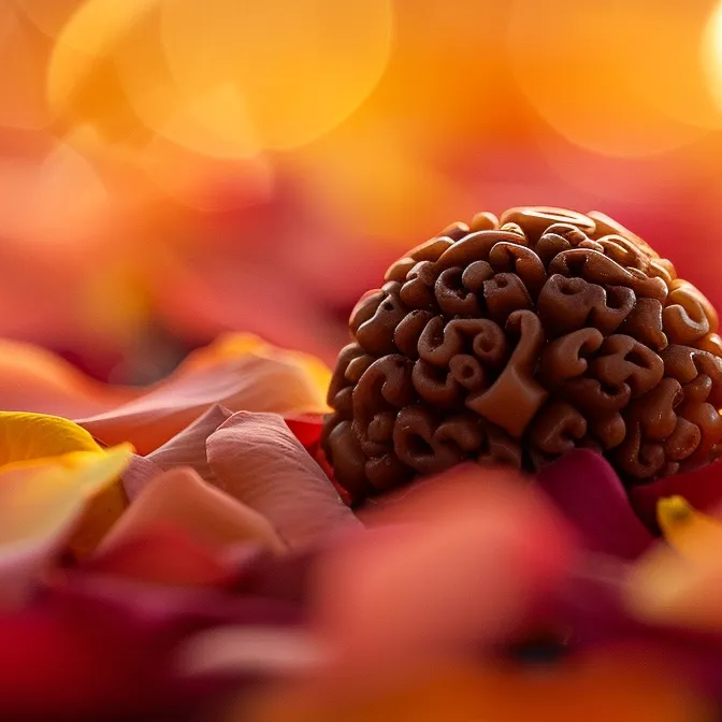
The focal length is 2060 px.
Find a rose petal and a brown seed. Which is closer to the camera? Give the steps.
Rose petal: at (106, 403), depth ≈ 14.7 cm
Brown seed: at (530, 359), depth ≈ 11.6 cm
Compare the depths: 11.6 < 14.7
Closer: brown seed
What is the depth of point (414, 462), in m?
0.116
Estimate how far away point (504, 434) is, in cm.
11.7
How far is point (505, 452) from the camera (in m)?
0.116
